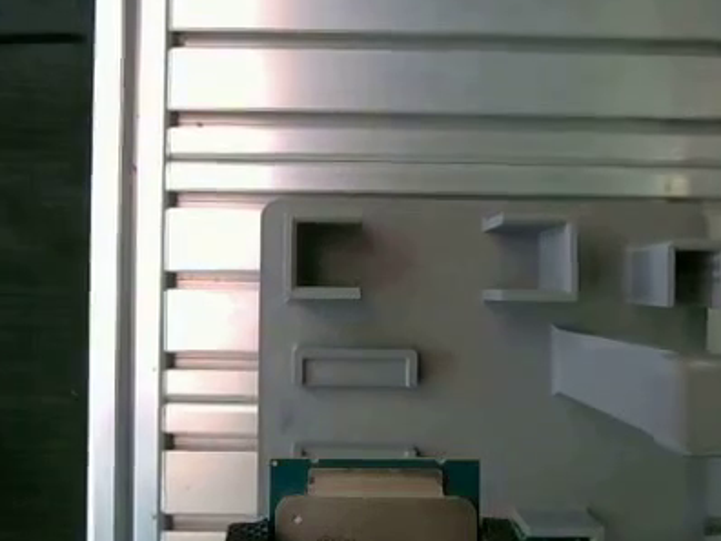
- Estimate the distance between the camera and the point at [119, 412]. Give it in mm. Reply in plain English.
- About 350 mm from the camera.
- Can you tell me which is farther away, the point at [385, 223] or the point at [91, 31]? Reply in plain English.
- The point at [91, 31].
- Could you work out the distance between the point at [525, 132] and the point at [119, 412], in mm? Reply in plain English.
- 244 mm
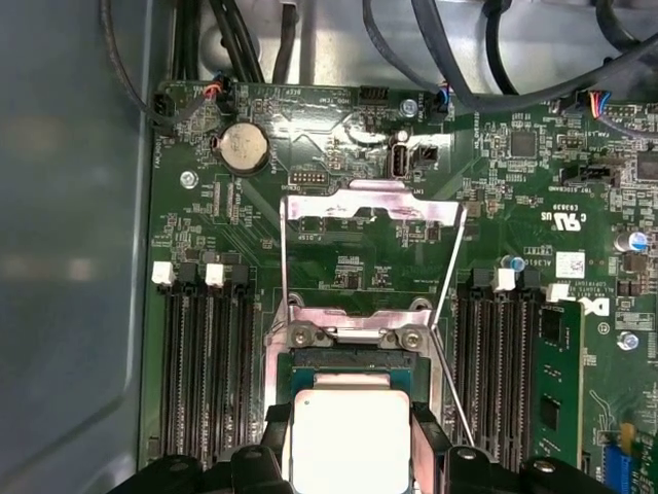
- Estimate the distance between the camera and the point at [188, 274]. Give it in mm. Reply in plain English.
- About 158 mm from the camera.
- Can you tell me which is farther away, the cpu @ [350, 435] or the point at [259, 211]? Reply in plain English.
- The point at [259, 211].
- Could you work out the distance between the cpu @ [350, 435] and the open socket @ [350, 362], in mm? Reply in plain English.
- 26 mm
